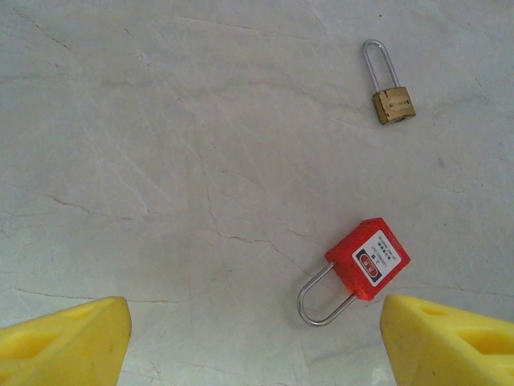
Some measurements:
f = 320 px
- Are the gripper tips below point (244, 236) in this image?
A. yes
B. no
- A
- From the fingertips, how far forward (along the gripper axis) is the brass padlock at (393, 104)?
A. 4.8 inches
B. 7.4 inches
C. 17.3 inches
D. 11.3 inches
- B
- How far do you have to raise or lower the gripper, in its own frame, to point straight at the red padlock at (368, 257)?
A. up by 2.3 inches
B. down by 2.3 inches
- B
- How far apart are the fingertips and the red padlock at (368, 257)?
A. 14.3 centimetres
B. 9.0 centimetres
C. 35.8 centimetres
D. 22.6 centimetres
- A
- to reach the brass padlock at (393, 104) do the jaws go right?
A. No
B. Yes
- B
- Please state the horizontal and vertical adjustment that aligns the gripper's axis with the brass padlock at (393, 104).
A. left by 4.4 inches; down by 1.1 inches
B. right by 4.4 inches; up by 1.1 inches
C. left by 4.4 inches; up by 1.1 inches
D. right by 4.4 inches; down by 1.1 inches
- B
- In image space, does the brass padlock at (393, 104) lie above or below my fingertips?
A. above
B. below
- A
